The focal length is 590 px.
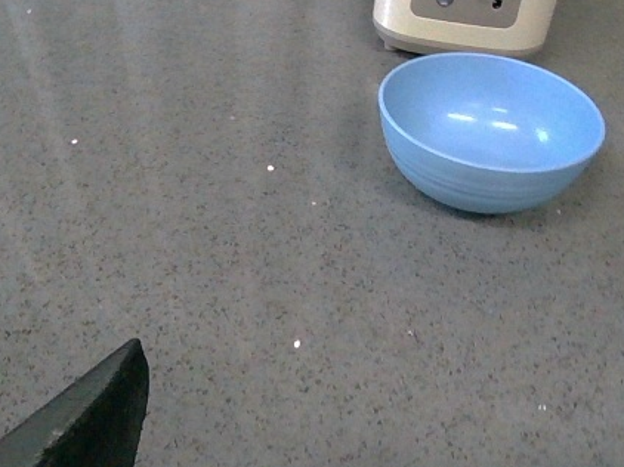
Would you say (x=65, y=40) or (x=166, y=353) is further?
(x=65, y=40)

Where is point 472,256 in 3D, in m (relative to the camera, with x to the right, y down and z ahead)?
(0.091, 0.013, 0.333)

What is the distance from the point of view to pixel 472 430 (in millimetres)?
247

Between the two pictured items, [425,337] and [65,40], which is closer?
[425,337]

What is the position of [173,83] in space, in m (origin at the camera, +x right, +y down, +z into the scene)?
(-0.110, -0.119, 0.473)

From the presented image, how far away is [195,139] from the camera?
1.358ft

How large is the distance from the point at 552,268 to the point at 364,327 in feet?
0.389

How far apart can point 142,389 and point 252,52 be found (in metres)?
0.459

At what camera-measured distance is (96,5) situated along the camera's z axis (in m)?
0.586

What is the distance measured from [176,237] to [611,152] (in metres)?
0.311

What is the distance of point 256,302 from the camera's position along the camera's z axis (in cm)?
30.1

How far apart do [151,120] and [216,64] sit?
0.324ft

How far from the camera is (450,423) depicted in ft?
0.818

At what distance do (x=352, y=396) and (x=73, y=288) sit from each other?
0.503ft

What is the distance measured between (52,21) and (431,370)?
485 mm

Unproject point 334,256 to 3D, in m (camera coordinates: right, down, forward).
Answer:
(0.013, 0.013, 0.329)

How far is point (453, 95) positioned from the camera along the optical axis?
1.347 ft

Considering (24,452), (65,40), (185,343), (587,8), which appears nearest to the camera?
(24,452)

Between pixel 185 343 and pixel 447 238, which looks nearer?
pixel 185 343

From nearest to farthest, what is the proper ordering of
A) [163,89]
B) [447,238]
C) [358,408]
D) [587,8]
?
[358,408] → [447,238] → [163,89] → [587,8]

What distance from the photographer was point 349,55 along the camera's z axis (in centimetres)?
52.3

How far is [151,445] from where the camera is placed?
23.8 centimetres

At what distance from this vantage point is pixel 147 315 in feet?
0.958
